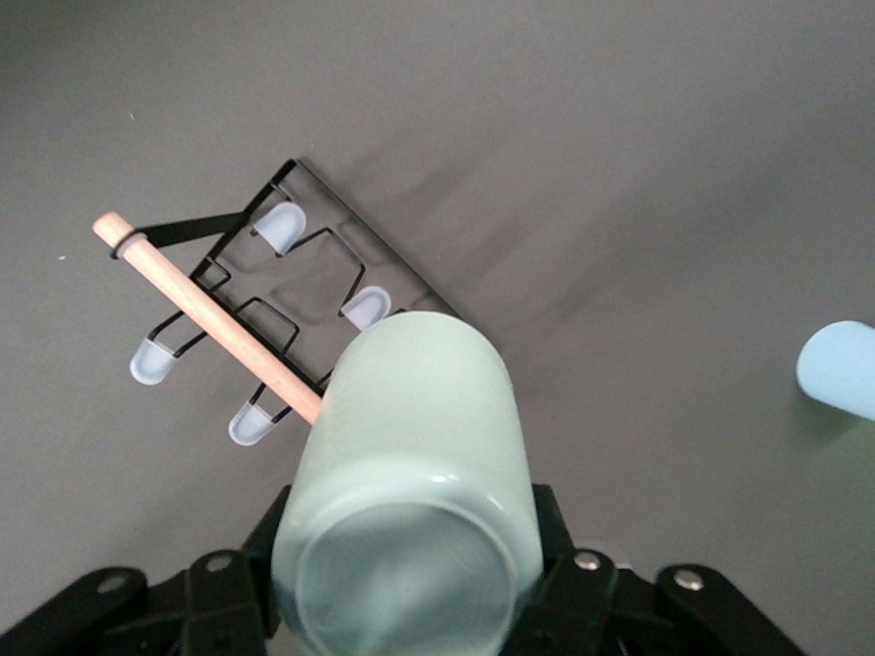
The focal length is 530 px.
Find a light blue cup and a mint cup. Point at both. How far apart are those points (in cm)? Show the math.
Light blue cup: pixel (841, 371), depth ≈ 42.3 cm
Mint cup: pixel (412, 466), depth ≈ 10.4 cm
Gap in the image plane ≈ 32.9 cm
Depth gap = 42.3 − 10.4 = 31.9 cm
Straight-line distance = √(gap in the image plane² + depth gap²) = √(32.9² + 31.9²) = 45.8 cm
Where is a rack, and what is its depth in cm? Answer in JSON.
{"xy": [398, 267], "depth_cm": 43.2}
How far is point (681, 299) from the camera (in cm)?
44.8
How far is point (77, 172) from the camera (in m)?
0.40
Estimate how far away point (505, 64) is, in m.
0.40
